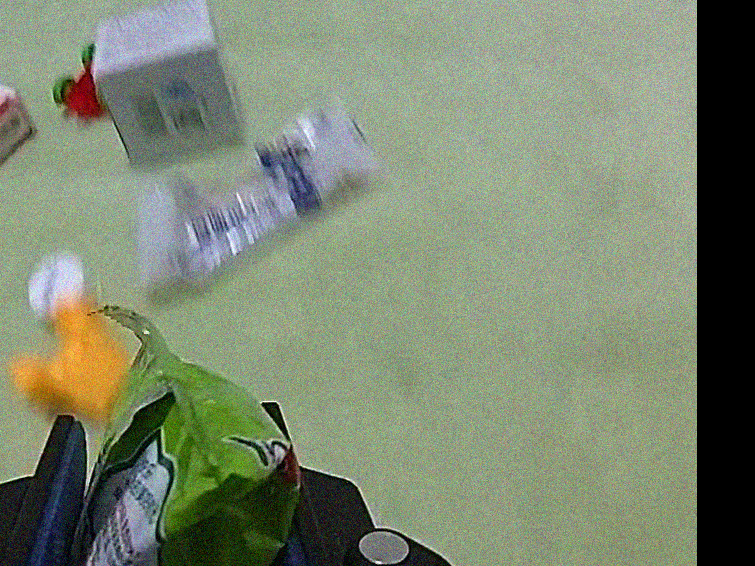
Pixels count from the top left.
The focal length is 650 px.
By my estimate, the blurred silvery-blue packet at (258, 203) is 0.291 m from the camera.
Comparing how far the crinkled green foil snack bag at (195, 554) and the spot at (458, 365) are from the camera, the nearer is the crinkled green foil snack bag at (195, 554).
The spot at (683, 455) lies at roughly 0.214 m from the camera.
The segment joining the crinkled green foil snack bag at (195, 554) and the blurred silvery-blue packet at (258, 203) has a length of 0.222 m.
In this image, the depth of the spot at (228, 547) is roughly 0.083 m.
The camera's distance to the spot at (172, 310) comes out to 0.269 m.
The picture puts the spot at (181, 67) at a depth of 0.287 m.
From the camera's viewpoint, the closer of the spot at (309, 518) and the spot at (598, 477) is the spot at (309, 518).
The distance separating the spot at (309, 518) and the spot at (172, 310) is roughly 0.193 m.
